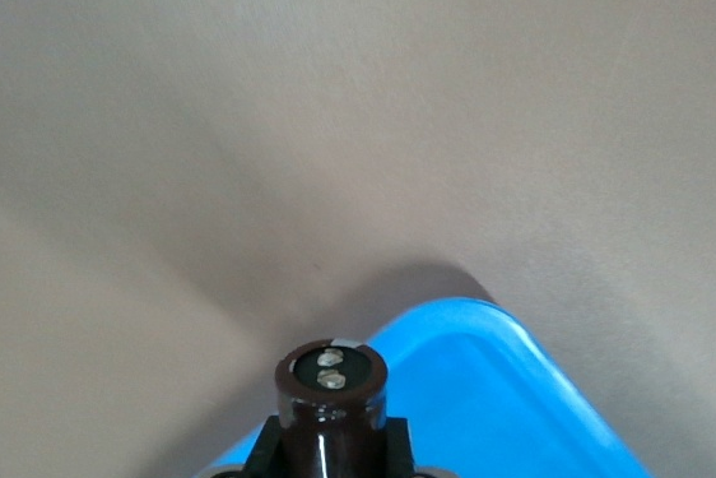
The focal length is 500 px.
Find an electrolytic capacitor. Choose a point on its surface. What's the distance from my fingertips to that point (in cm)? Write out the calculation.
Where the fingertips would meet: at (336, 462), depth ~ 16.4 cm
Electrolytic capacitor: at (330, 381), depth ~ 12.7 cm
Forward = object depth - fingertip depth = 12.7 - 16.4 = -3.7 cm
Right of the fingertips ~ 0.1 cm
Down from the fingertips ~ -3.5 cm
Distance = sqrt(forward**2 + right**2 + down**2) = sqrt((-3.7)**2 + 0.1**2 + (-3.5)**2) = 5.1 cm
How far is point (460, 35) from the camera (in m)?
0.199
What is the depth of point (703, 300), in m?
0.224
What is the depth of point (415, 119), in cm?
20.8
